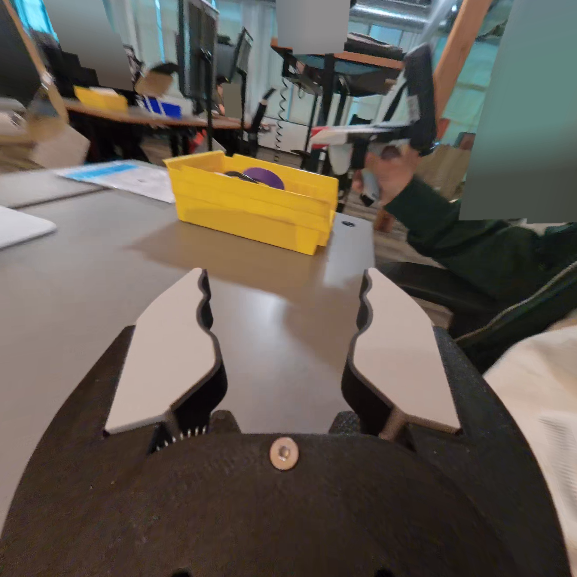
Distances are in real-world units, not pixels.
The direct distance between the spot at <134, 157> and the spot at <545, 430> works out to 129.2 inches.
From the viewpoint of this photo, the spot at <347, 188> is 92.0 inches away.
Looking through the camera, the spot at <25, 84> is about 11.0 inches away.
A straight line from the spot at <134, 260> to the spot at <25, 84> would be 8.8 inches long.
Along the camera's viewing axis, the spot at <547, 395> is 7.9 inches out.
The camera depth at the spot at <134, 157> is 98.7 inches.
